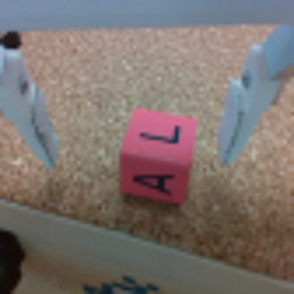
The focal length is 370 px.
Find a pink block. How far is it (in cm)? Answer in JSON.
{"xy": [155, 155], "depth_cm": 18.0}
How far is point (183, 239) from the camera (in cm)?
19.1
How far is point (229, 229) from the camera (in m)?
0.20
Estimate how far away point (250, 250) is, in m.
0.19
